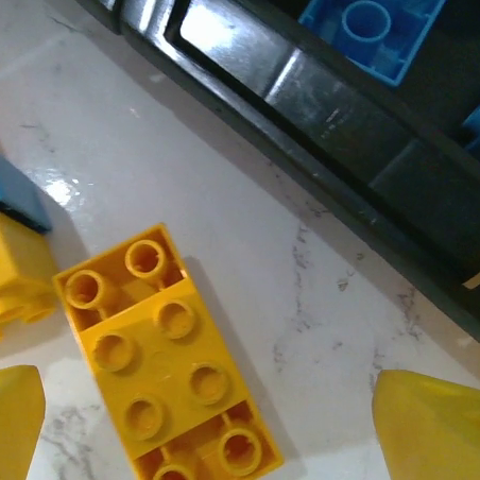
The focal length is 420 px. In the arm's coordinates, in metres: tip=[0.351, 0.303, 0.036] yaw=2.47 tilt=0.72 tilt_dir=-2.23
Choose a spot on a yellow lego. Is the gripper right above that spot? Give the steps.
Yellow lego: pixel (183, 411)
Spot straight below the gripper: (208, 389)
Gap right in the image ≈ -0.005 m
Gap up in the image ≈ -0.005 m
Image right, in the arm's axes = (cos(yaw), sin(yaw)) = (cos(2.47), sin(2.47)) = (-0.783, 0.622)
Image up, in the arm's axes = (-sin(yaw), cos(yaw)) = (-0.622, -0.783)
Move = gap right · image right + gap up · image up = -0.005 · (-0.783, 0.622) + (-0.005) · (-0.622, -0.783) = (0.007, 0.001) m
New position = tip + move = (0.351, 0.303) + (0.007, 0.001) = (0.358, 0.304) m
Distance to move = √(0.007² + 0.001²) = 0.007 m
Lined up (within 0.02 m)? 0.007 < 0.02, so yes
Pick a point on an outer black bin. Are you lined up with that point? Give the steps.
Outer black bin: pixel (372, 148)
Spot straight below the gripper: (208, 389)
Gap right in the image ≈ 0.036 m
Gap up in the image ≈ 0.050 m
Image right, in the arm's axes = (cos(yaw), sin(yaw)) = (cos(2.47), sin(2.47)) = (-0.783, 0.622)
Image up, in the arm's axes = (-sin(yaw), cos(yaw)) = (-0.622, -0.783)
Move = gap right · image right + gap up · image up = 0.036 · (-0.783, 0.622) + 0.050 · (-0.622, -0.783) = (-0.059, -0.017) m
New position = tip + move = (0.351, 0.303) + (-0.059, -0.017) = (0.292, 0.286) m
Distance to move = √((-0.059)² + (-0.017)²) = 0.061 m
Lined up (within 0.02 m)? 0.061 ≥ 0.02, so no
